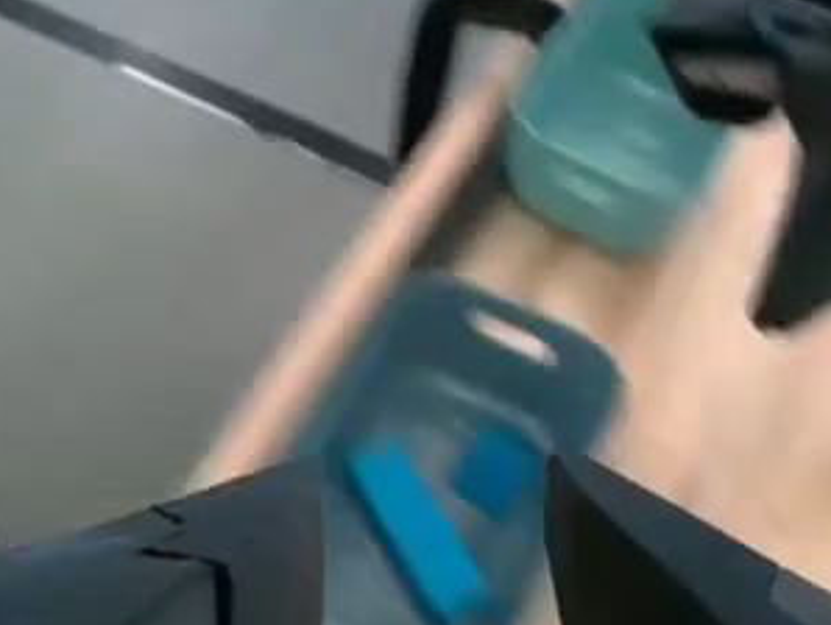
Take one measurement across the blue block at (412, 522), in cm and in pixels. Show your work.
True size ~ 7.7 cm
Edge pixels: (370, 449), (467, 618)
Size in the image = sqrt((467 - 370)**2 + (618 - 449)**2) = 195 px
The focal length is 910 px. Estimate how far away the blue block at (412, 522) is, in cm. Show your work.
Distance = focal length * true size / size in the image = 910 * 7.7 / 195 = 35.9 cm
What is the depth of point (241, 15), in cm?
186.4
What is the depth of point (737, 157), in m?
0.52
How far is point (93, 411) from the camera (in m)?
1.34
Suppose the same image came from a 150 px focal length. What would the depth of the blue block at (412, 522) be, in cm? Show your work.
Distance = focal length * true size / size in the image = 150 * 7.7 / 195 = 5.9 cm
